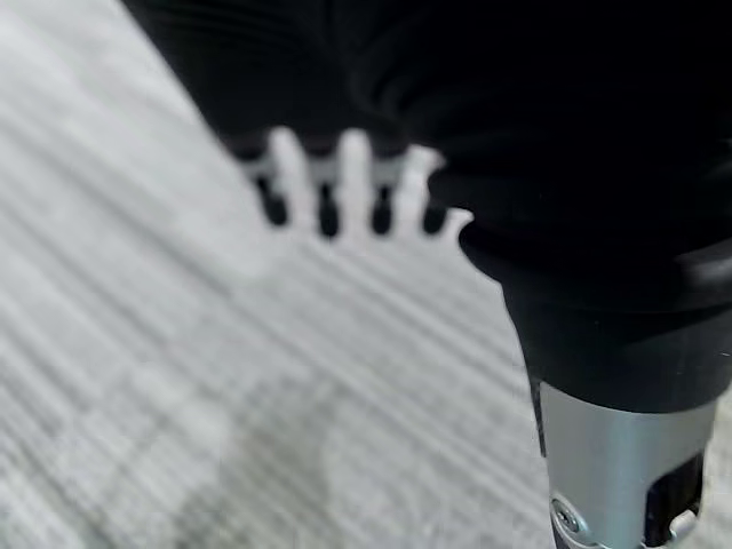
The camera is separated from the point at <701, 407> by 79 millimetres.
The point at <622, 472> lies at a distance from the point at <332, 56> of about 118 millimetres.
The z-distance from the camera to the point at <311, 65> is 83 millimetres.
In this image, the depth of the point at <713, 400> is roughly 79 millimetres.
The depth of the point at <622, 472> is 89 millimetres.
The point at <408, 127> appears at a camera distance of 74 millimetres.
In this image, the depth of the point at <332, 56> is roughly 76 millimetres.
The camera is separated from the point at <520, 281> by 74 millimetres.
